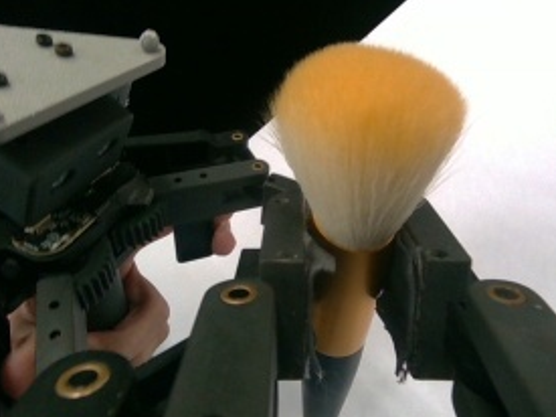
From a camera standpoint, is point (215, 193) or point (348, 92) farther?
point (215, 193)

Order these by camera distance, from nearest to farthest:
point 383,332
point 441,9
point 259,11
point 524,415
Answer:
point 524,415
point 383,332
point 441,9
point 259,11

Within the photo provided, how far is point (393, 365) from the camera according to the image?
232 mm

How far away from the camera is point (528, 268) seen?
0.735 ft

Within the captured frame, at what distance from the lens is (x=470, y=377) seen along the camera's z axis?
0.228 feet

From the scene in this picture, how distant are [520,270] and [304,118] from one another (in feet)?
0.668

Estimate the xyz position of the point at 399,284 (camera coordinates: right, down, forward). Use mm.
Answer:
(24, 15, 84)

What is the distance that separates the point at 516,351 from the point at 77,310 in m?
0.121

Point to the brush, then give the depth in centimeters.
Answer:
[360, 167], 7.0 centimeters

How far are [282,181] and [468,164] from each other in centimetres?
17.1

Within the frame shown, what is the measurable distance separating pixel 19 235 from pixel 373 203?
0.393 ft

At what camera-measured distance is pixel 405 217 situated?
80 millimetres

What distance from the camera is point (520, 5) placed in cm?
38.4

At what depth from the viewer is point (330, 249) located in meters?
0.086

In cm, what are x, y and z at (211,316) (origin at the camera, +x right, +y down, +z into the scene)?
(-1.0, 1.6, 6.6)

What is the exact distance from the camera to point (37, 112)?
110 millimetres

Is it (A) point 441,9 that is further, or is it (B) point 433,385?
(A) point 441,9

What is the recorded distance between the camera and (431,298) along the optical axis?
0.075 meters
